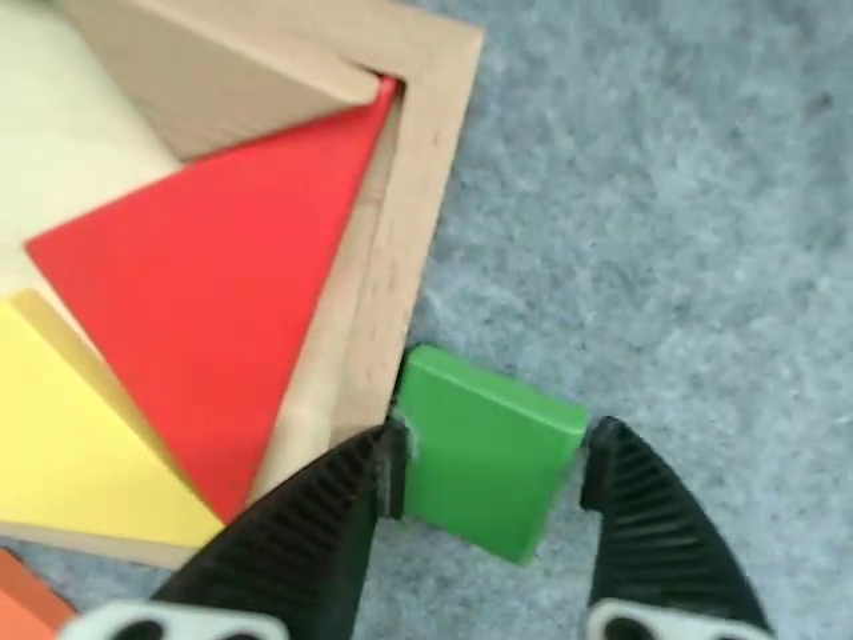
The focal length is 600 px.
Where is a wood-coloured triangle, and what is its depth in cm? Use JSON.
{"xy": [201, 68], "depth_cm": 8.7}
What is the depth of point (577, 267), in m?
0.11
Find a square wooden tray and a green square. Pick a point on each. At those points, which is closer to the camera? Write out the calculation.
Square wooden tray: pixel (429, 175), depth ≈ 9.3 cm
Green square: pixel (487, 467), depth ≈ 11.5 cm
Compare the depths: 9.3 < 11.5
Closer: square wooden tray
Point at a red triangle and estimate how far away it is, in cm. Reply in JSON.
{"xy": [215, 307], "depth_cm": 10.3}
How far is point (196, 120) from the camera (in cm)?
9.1
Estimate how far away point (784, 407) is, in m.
0.12
